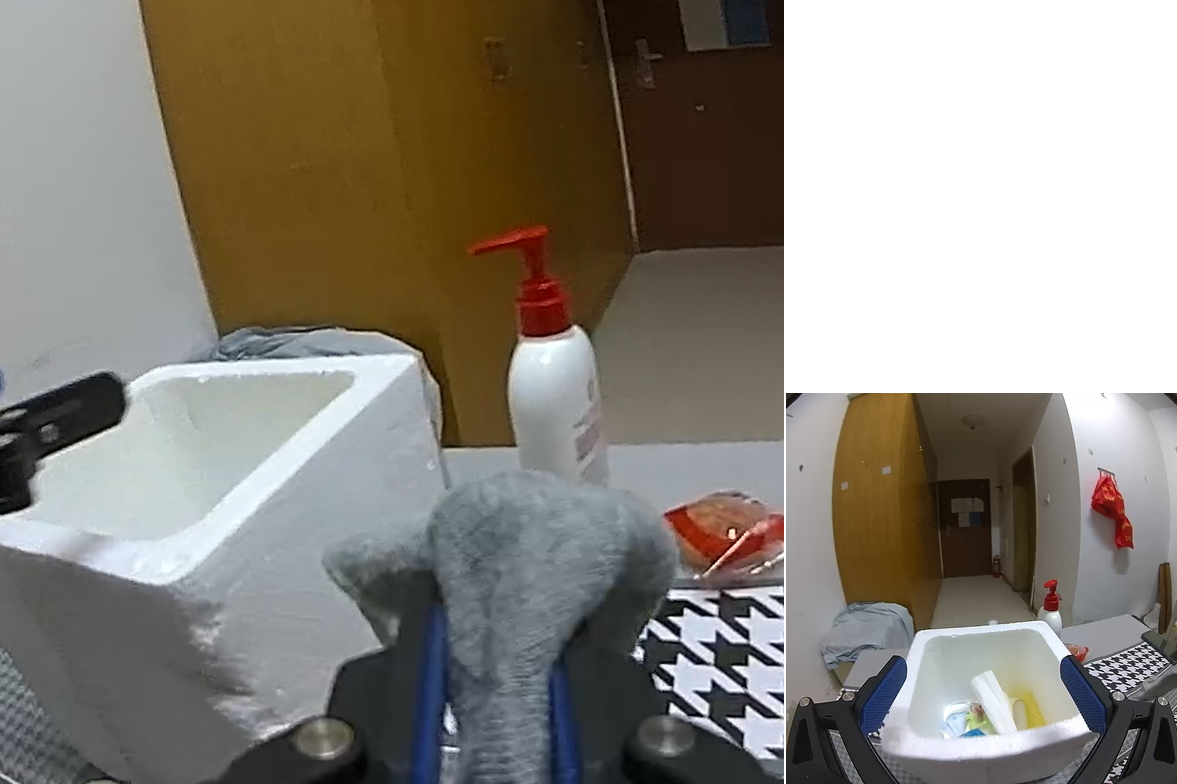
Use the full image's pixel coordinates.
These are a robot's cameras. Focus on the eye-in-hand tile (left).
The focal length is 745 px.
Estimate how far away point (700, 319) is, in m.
2.884
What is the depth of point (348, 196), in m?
1.484
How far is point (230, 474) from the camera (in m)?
0.399
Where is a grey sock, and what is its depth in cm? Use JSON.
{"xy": [509, 670], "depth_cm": 9.5}
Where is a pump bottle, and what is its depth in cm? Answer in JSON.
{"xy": [551, 390], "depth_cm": 36.8}
